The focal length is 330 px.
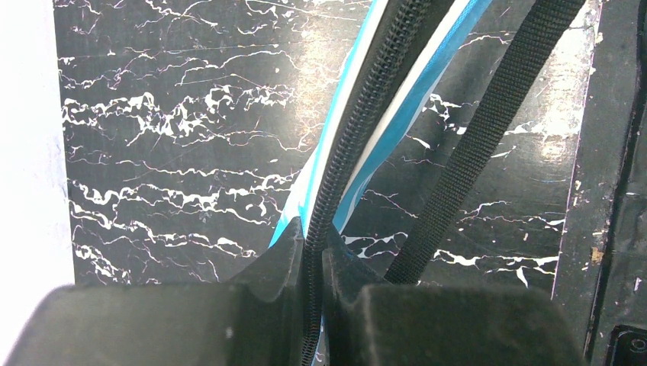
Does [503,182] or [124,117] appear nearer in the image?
[503,182]

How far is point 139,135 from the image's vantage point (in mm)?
476

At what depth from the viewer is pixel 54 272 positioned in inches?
22.26

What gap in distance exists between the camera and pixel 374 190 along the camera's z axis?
0.347 meters

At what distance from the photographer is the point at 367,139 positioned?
0.314ft

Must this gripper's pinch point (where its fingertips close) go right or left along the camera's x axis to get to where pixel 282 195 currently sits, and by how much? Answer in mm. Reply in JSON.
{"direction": "left", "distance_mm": 39}

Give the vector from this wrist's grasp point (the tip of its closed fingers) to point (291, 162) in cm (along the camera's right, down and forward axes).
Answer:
(-2.8, -4.5, 23.3)

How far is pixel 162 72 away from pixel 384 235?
36.0 centimetres

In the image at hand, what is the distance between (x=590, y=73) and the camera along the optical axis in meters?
0.265

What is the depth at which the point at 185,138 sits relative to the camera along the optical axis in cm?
44.2

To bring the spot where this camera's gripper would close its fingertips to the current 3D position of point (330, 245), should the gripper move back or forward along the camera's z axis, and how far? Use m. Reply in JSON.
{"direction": "back", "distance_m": 0.042}

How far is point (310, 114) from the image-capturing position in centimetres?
36.4

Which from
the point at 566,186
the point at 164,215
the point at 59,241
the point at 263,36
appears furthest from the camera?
the point at 59,241

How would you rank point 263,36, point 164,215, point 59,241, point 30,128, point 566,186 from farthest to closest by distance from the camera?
1. point 59,241
2. point 30,128
3. point 164,215
4. point 263,36
5. point 566,186

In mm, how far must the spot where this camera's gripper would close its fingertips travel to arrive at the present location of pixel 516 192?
232

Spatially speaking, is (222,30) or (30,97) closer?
(222,30)

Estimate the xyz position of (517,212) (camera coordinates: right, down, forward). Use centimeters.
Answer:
(18.1, 2.3, 29.7)

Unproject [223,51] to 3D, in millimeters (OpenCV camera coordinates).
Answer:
(-114, -164, 399)

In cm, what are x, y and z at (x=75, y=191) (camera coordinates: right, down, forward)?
(-40.9, 0.7, 55.4)

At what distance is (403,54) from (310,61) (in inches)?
11.42

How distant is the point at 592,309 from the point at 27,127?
0.756 m

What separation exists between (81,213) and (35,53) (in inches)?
10.28

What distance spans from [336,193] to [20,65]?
0.632 meters

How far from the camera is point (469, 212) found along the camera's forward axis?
1.027ft

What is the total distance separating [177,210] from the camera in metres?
0.465

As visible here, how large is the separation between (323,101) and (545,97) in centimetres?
20.4

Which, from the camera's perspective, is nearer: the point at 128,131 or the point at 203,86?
the point at 203,86
